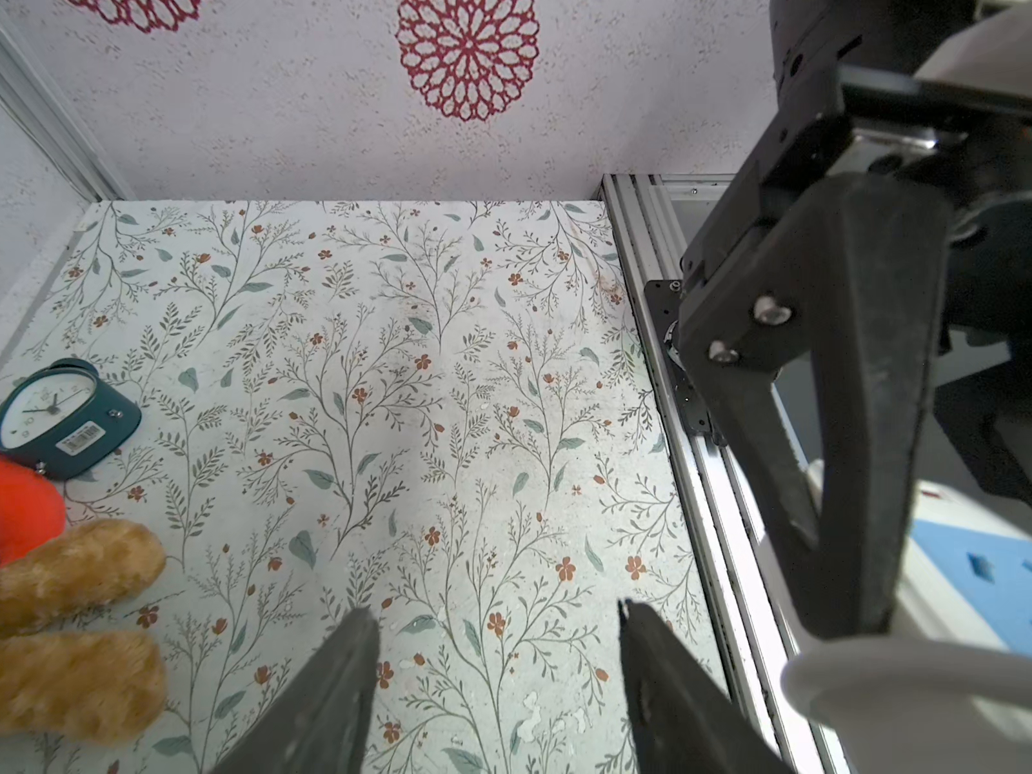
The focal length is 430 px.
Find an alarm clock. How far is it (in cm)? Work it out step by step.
Location: (66, 417)
Edges: (18, 384), (100, 459)
Span in pixels = √((100 − 18)² + (459 − 384)²) = 111 px
Physical span ≈ 10.2 cm
Depth = focal length × physical span / span in pixels = 430 × 10.2 / 111 = 39.5 cm
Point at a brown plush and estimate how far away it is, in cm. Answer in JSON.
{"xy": [6, 681], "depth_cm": 26.8}
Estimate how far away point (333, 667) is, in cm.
6.9
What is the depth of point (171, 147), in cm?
60.8
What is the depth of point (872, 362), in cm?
7.2
